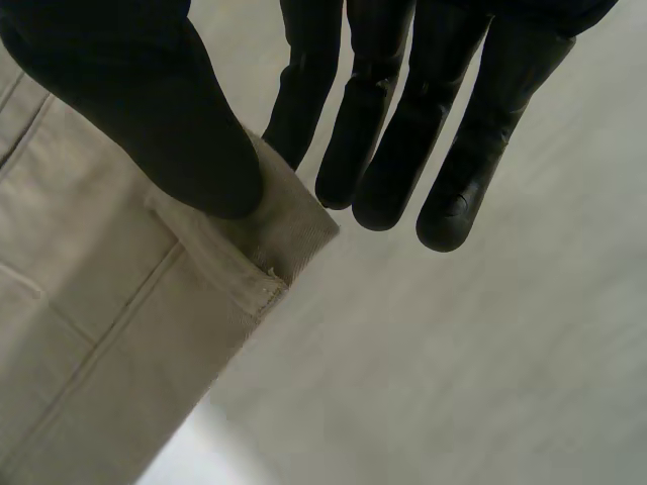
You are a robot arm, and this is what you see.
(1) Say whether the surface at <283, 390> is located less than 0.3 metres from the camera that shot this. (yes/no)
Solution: No
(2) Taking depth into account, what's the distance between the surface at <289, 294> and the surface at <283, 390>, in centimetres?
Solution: ~14.7 centimetres
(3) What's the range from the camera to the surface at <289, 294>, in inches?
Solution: Close to 24.9 inches.
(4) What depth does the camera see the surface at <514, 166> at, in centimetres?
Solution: Depth: 59.4 centimetres.
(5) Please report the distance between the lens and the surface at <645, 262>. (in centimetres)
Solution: Its depth is about 55.0 centimetres.
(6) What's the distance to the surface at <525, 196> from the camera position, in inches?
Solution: I'd say 23.2 inches.
